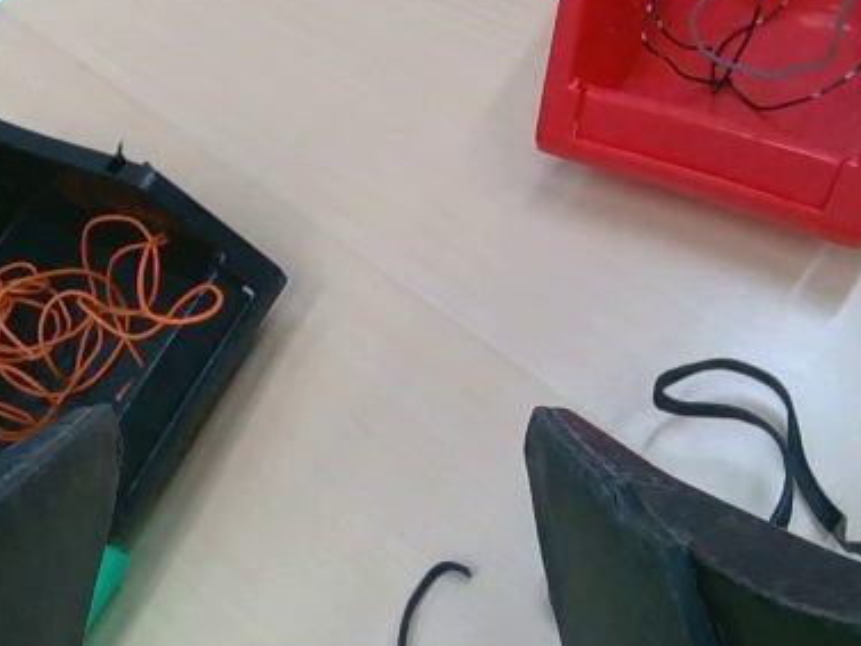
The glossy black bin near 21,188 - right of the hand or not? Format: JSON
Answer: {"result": false}
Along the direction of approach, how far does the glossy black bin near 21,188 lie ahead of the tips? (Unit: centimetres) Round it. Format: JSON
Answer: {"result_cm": 22}
